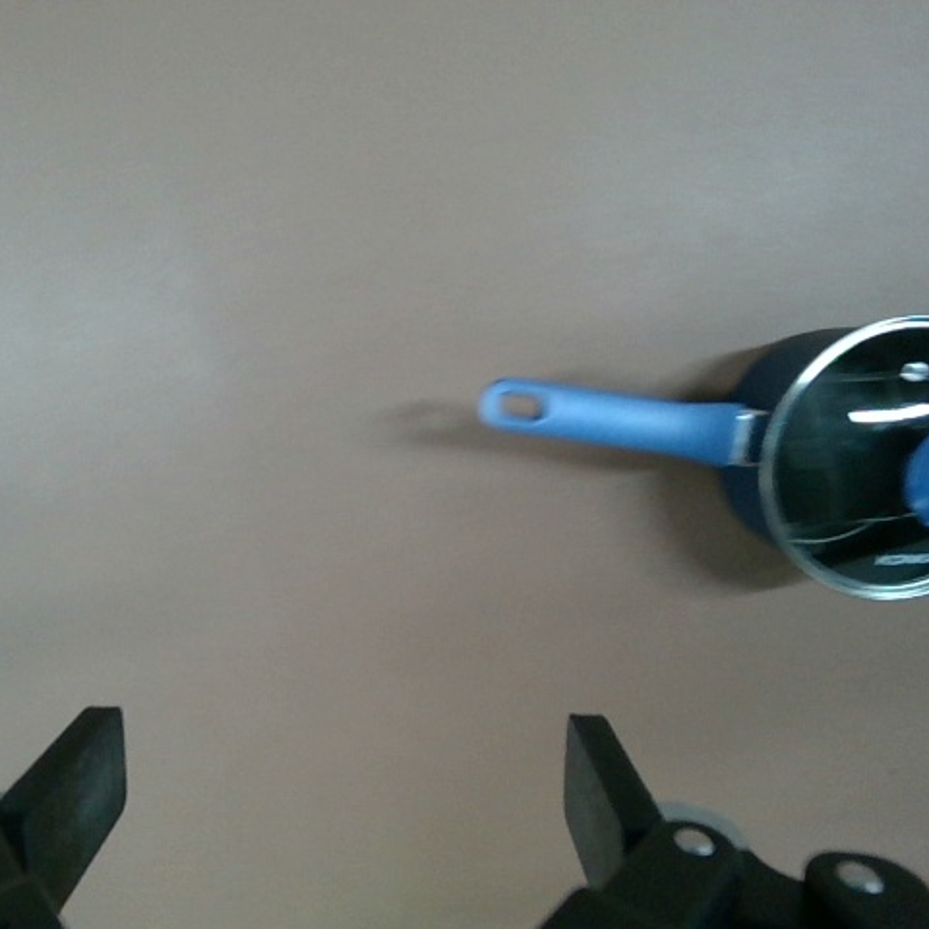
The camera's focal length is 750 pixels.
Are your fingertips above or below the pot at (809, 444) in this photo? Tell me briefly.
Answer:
The fingertips appear below the pot at (809, 444) in the photo.
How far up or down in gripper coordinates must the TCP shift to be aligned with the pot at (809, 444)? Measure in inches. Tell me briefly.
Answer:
You'd move 2.1in up.
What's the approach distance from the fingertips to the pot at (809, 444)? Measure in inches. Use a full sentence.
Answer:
The approach depth from the fingertips to the pot at (809, 444) is about 12.3in.
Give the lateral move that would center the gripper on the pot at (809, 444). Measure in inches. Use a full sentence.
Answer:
I need to move sideways to line up with the pot at (809, 444), and the move is 10.8in right.
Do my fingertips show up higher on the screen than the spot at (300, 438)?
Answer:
No.
